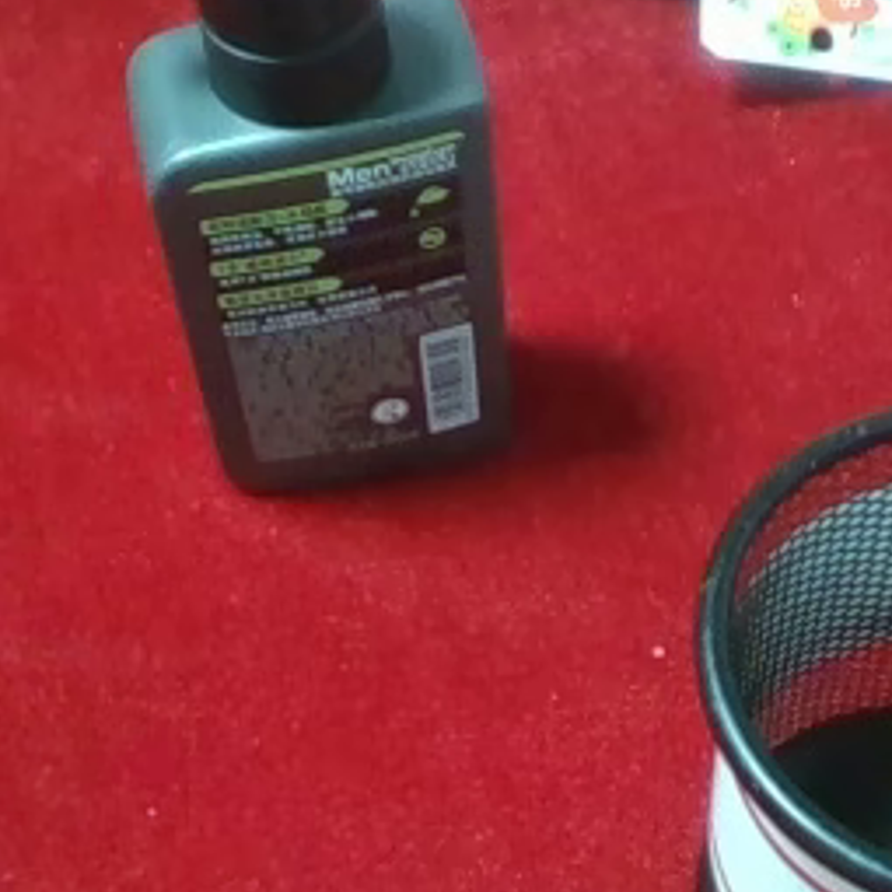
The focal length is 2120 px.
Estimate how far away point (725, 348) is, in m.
0.482
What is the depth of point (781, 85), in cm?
52.8
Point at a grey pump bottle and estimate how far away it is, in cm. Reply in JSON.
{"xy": [313, 120], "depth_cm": 37.8}
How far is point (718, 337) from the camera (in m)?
0.484
